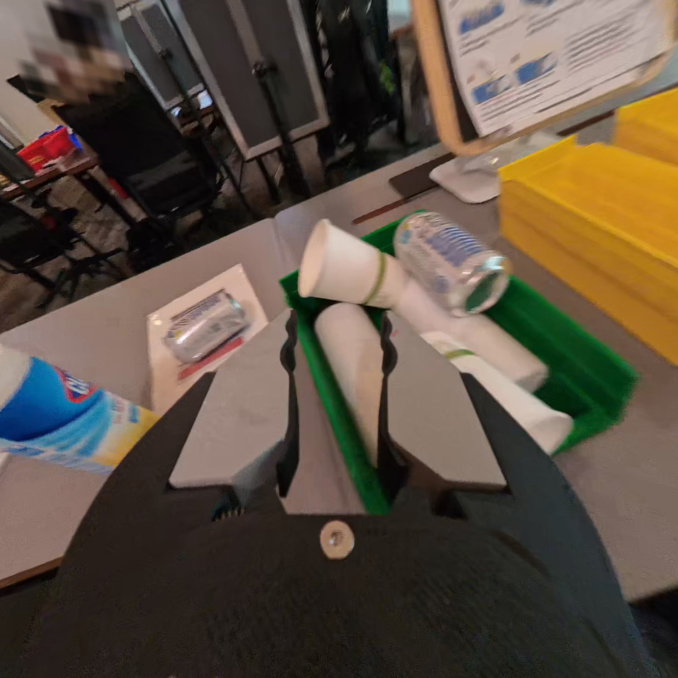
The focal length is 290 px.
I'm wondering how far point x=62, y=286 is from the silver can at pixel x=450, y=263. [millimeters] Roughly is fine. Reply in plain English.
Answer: Straight-line distance, the silver can at pixel x=450, y=263 to point x=62, y=286: 3319 millimeters.
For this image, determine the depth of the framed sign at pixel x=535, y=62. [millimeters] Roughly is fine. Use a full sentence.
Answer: The image puts the framed sign at pixel x=535, y=62 at a depth of 379 millimeters.
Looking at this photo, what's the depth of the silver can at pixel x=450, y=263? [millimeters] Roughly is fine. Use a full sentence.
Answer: Looking through the camera, the silver can at pixel x=450, y=263 is about 259 millimeters away.
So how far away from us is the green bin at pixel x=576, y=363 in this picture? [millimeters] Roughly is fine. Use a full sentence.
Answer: From the viewpoint of this photo, the green bin at pixel x=576, y=363 is 239 millimeters away.
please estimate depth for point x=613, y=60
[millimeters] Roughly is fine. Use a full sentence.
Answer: The z-distance from the camera to point x=613, y=60 is 386 millimeters.
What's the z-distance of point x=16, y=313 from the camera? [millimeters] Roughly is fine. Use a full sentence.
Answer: The image puts point x=16, y=313 at a depth of 2600 millimeters.
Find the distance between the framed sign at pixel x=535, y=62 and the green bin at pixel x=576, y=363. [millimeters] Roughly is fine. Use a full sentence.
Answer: A straight line from the framed sign at pixel x=535, y=62 to the green bin at pixel x=576, y=363 would be 415 millimeters long.
